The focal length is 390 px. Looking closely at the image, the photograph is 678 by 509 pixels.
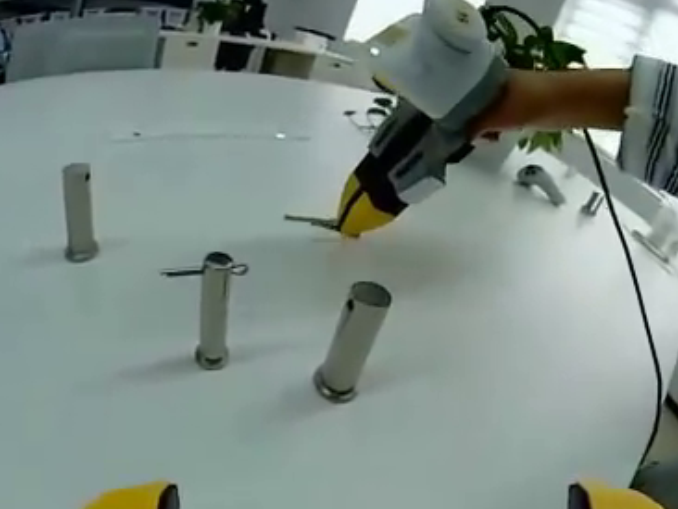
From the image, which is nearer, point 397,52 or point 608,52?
point 397,52

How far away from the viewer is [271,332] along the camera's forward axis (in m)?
0.227

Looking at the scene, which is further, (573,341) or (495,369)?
(573,341)

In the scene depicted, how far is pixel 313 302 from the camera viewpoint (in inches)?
10.27

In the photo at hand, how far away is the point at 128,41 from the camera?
0.836m

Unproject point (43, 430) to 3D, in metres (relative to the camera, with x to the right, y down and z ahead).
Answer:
(-0.140, 0.073, 0.130)

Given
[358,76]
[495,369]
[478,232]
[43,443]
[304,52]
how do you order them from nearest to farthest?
[43,443] < [495,369] < [478,232] < [304,52] < [358,76]

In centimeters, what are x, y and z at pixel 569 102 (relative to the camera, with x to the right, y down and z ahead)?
(14.7, -10.7, 21.4)

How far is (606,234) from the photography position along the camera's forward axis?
2.520ft

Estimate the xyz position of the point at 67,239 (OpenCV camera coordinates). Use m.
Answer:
(-0.203, -0.020, 0.244)

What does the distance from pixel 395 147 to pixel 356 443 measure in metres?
0.216

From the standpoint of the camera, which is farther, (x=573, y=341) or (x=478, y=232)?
(x=478, y=232)

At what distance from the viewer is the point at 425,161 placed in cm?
26.3

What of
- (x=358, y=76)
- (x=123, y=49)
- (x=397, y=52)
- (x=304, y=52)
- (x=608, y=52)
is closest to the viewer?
(x=397, y=52)

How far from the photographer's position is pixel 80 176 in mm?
205

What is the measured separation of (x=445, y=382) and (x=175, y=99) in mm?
658

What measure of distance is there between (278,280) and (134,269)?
0.102m

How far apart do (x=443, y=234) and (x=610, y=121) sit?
0.231 meters

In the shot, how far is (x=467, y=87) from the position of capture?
21.5 centimetres

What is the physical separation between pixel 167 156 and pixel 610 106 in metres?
0.418

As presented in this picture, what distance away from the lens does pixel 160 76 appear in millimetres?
797

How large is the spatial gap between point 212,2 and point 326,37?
1.191 metres

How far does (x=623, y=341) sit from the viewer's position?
0.353 metres
